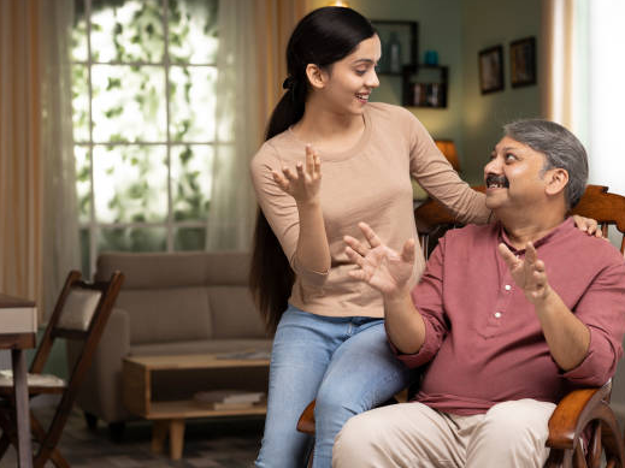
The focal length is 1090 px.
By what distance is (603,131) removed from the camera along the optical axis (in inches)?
229

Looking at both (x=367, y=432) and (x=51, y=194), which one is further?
(x=51, y=194)

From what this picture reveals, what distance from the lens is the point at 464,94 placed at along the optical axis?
7.67m

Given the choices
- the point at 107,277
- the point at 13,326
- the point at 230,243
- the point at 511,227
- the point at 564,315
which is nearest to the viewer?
the point at 564,315

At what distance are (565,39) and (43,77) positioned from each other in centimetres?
306

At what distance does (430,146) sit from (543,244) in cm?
40

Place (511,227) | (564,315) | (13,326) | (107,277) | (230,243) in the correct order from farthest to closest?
(230,243) → (107,277) → (13,326) → (511,227) → (564,315)

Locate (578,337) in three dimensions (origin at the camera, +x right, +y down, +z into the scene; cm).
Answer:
(50, 19, 203)

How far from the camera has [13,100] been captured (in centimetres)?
649

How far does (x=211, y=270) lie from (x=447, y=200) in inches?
145

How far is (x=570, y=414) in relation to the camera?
1.98 metres

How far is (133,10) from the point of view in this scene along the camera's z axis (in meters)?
6.87

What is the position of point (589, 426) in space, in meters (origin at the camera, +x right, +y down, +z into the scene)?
(0.56, 0.39, 2.21)

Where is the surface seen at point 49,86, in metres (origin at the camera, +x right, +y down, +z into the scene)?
(-1.58, -0.89, 6.60)

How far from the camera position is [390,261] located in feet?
6.89

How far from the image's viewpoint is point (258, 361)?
4996 mm

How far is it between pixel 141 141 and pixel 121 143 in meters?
0.13

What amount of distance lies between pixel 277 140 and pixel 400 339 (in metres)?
0.56

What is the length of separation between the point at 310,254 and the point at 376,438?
1.30ft

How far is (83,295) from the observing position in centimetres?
416

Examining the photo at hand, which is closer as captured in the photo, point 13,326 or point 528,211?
point 528,211

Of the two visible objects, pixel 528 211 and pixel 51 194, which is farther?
pixel 51 194

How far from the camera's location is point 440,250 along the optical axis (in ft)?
8.01
